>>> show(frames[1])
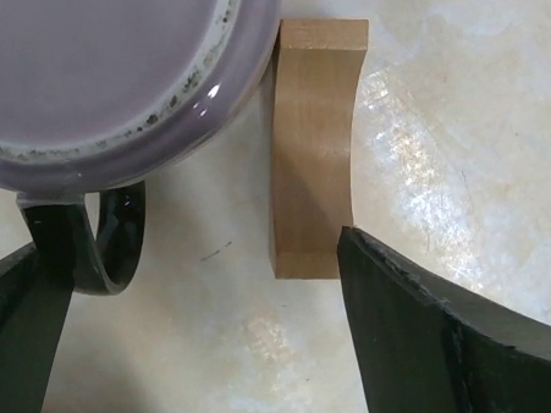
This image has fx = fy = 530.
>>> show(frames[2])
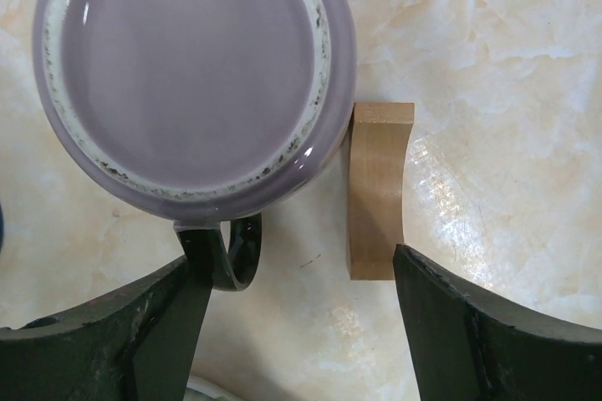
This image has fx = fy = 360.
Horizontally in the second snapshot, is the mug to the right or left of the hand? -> left
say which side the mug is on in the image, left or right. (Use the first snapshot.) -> left
